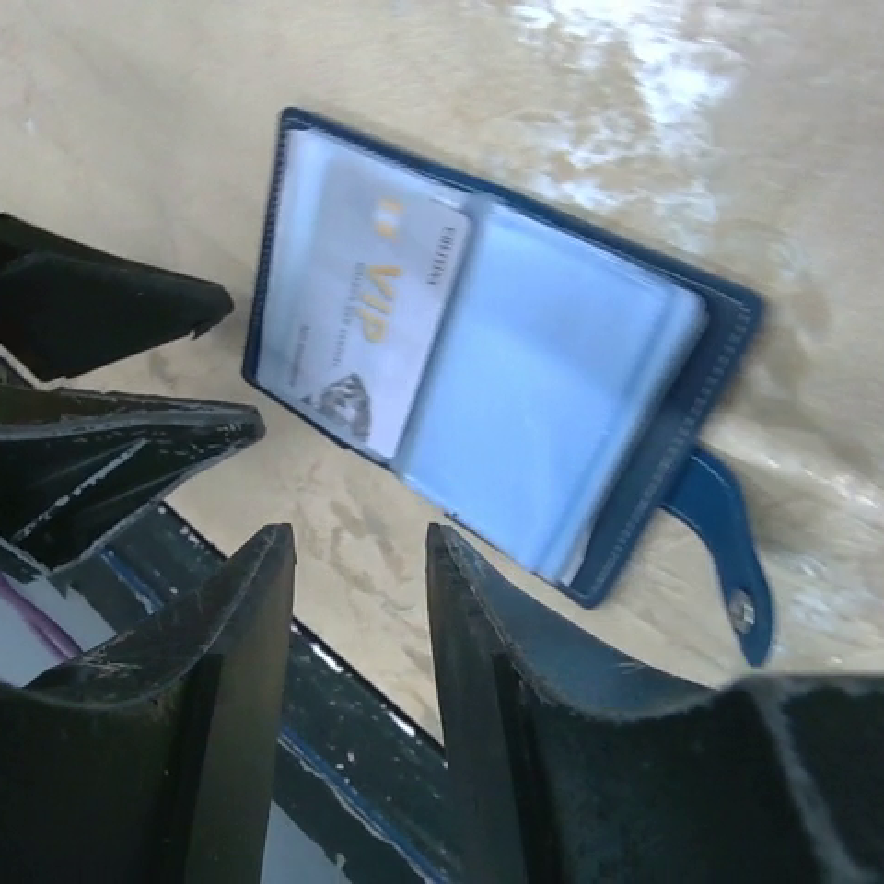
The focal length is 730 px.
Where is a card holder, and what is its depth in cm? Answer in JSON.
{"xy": [522, 360], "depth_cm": 20.3}
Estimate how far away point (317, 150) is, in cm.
22.4
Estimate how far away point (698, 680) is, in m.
0.21
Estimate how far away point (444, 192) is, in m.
0.20
